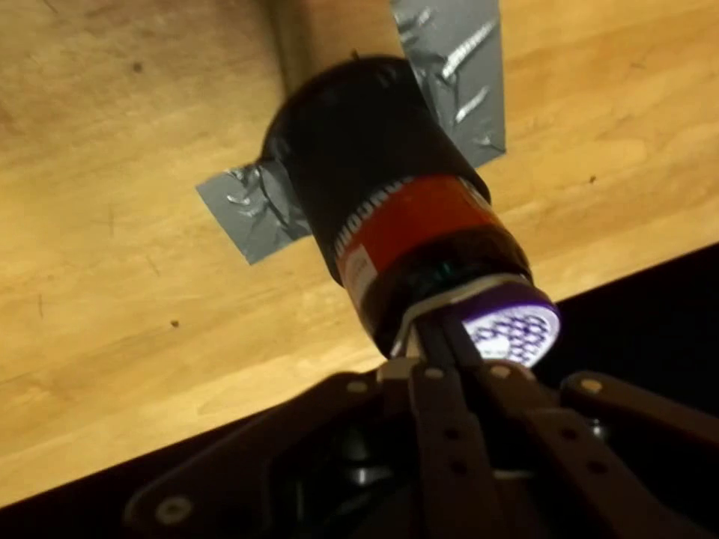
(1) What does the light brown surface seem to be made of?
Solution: It seems to be made of wood.
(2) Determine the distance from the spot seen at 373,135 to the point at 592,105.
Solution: 16.8 cm.
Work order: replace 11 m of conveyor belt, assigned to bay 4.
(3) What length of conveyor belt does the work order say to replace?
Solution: 11 m
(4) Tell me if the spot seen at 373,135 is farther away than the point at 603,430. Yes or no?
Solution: Yes.
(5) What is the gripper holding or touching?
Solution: A dark container with a purple lid
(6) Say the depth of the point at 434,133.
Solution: 24.0 cm.
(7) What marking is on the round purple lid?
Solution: It has a honeycomb-like pattern in purple and white.
